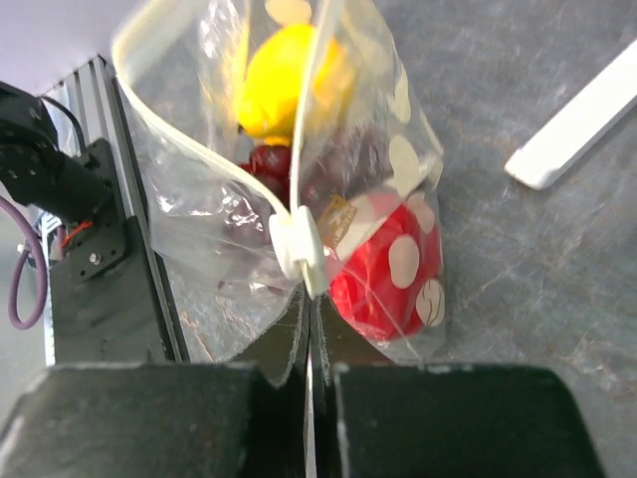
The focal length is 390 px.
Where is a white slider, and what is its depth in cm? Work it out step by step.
Pixel: (607, 99)
Edge pixels: (568, 103), (599, 137)
Apparent span = √((599 - 568)² + (137 - 103)²) = 46 px
True span ≈ 3.2 cm
Distance from the camera = focal length · true span / apparent span = 390 · 3.2 / 46 = 27.1 cm
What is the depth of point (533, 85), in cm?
31.7
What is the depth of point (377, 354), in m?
0.085
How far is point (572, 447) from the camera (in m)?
0.030
